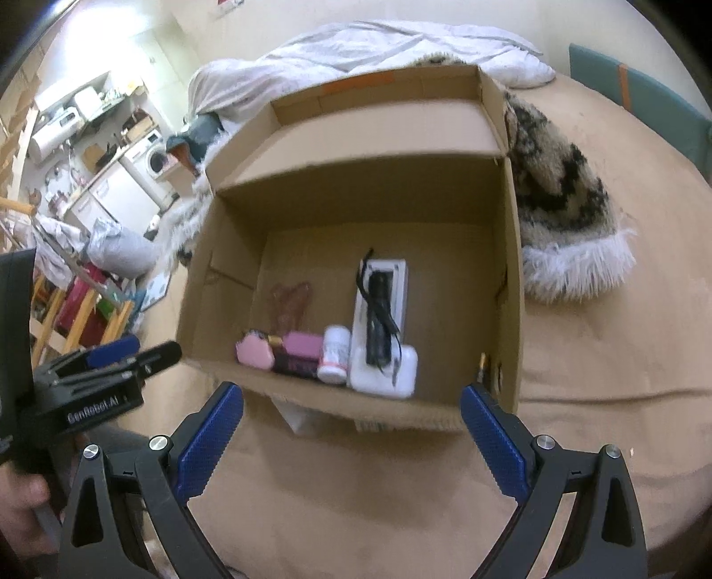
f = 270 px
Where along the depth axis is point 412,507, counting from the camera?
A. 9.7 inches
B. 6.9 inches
B. 6.9 inches

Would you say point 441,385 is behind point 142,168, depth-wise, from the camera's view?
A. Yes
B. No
B. No

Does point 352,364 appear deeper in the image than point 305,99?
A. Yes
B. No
B. No

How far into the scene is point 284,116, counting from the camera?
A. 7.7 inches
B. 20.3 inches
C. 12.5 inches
C. 12.5 inches

